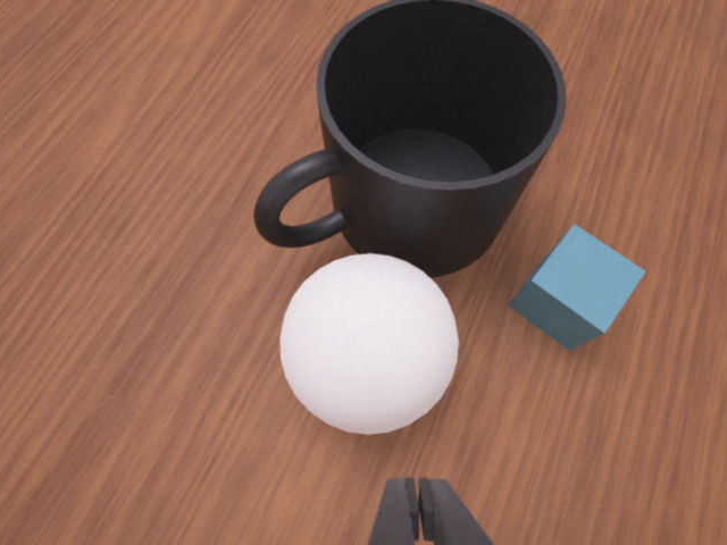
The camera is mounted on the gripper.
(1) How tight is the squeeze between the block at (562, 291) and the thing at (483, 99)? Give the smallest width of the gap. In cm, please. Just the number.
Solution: 2.4
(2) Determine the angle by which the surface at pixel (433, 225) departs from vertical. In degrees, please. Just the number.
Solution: 0
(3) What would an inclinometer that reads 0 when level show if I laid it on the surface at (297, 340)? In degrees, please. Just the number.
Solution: 49
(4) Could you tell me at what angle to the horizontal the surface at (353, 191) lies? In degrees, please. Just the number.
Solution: 90
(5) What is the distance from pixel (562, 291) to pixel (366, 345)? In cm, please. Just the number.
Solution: 9.0
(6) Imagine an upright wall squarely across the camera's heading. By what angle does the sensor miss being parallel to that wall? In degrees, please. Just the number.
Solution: 68
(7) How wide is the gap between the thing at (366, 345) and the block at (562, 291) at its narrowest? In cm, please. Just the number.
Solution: 3.7
